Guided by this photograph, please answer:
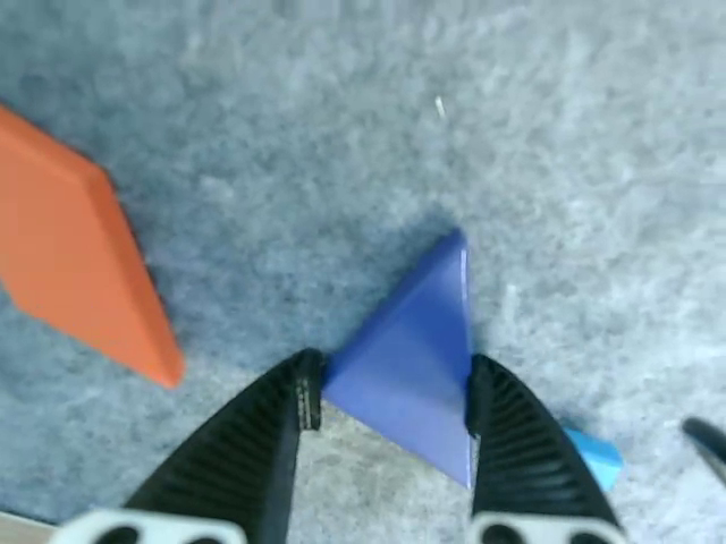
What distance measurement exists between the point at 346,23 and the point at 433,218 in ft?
0.13

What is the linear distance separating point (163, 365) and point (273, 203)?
0.142 feet

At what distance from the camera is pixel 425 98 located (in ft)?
0.31

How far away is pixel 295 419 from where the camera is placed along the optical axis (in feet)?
0.34

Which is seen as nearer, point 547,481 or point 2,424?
point 547,481

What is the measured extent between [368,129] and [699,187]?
0.07 meters

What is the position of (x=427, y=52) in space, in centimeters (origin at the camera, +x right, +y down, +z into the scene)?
(0.9, -3.9, 9.2)

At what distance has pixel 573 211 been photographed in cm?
10.4

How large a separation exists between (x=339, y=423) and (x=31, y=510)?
0.310 feet

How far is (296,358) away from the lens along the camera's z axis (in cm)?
11.6

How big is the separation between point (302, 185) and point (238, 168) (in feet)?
0.04

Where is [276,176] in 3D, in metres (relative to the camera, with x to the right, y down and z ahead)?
(-0.020, -0.019, 0.101)

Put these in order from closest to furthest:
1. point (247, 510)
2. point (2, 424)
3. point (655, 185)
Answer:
point (247, 510)
point (655, 185)
point (2, 424)

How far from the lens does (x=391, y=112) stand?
0.10 metres

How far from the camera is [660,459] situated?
0.431 ft

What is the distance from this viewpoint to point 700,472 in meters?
0.13

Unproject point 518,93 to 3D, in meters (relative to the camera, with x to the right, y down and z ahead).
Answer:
(0.026, -0.033, 0.094)

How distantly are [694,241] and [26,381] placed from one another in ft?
0.51

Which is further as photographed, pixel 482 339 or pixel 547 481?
pixel 482 339

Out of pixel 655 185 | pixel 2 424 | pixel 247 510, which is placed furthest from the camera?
pixel 2 424

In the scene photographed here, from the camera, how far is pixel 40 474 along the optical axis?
0.451ft

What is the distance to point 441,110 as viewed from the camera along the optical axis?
0.10 m
